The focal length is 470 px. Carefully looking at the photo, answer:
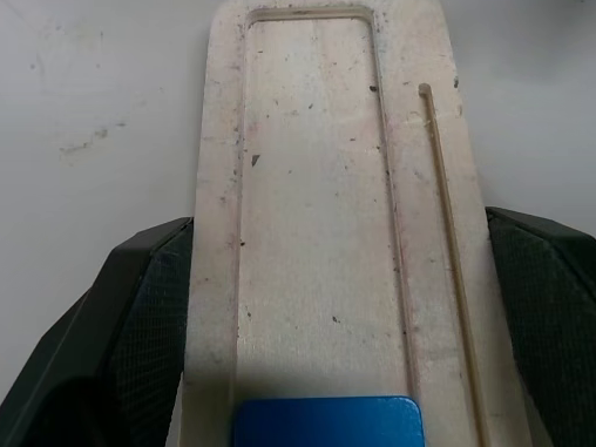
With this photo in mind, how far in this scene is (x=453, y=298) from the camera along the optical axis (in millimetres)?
87

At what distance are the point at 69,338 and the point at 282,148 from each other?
0.058 meters

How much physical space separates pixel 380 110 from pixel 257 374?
6.2 cm

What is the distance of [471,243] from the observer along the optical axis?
0.091 metres

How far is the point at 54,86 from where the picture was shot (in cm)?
11.6

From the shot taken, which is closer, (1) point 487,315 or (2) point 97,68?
(1) point 487,315

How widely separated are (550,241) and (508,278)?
0.040ft

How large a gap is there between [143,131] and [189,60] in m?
0.022

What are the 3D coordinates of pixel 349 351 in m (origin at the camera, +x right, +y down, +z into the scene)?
(0.009, 0.024, 0.086)

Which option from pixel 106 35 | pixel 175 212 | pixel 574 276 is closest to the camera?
pixel 574 276

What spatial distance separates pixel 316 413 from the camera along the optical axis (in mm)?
80

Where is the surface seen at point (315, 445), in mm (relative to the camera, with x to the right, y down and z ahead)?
(3, 37, 78)

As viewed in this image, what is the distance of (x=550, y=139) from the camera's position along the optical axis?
0.100 meters

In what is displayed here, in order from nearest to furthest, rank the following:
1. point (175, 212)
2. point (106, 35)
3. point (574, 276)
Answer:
point (574, 276)
point (175, 212)
point (106, 35)

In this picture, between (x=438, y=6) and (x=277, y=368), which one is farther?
(x=438, y=6)

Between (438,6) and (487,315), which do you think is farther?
(438,6)

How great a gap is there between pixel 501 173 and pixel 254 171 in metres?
0.053

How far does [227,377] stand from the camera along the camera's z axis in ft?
0.275

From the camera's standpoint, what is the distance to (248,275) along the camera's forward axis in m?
0.092

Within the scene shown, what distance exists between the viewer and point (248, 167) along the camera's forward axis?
10.1cm

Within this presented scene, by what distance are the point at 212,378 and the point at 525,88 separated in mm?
93

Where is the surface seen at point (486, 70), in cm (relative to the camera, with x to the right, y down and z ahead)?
(4.5, -3.6, 10.6)

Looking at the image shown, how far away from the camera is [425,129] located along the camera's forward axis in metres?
0.101
